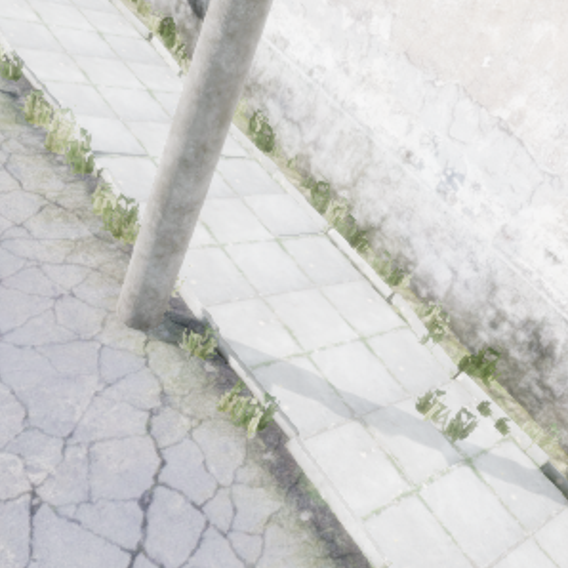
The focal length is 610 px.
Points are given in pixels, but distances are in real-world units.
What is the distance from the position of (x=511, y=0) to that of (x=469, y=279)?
3.41 metres

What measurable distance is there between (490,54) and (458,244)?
94.6 inches

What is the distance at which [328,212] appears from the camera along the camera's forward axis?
33.1 ft

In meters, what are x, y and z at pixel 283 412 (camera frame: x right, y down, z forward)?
(-0.01, 1.34, 6.11)

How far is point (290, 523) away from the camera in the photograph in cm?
530

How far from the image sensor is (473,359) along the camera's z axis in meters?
7.99

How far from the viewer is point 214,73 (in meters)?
4.88

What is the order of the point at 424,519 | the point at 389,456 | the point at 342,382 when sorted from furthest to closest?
the point at 342,382
the point at 389,456
the point at 424,519

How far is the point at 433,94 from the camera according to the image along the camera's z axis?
343 inches

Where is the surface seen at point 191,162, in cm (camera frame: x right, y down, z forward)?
(-78, -98, 531)

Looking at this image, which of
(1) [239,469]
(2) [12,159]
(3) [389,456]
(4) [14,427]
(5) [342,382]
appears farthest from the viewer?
(2) [12,159]

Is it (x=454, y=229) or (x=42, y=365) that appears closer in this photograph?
(x=42, y=365)

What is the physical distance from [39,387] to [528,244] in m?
6.03

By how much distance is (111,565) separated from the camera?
14.4ft

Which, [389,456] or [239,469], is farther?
[389,456]

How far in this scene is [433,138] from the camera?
8.77 meters

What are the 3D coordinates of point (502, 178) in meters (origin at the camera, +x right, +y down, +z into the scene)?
(2.81, -1.30, 8.08)

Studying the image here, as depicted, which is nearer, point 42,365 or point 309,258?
point 42,365

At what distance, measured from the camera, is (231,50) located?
480 centimetres

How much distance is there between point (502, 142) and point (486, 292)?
1.94m

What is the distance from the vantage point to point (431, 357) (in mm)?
8174

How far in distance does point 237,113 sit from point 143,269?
642cm

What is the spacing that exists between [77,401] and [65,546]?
1.40 meters
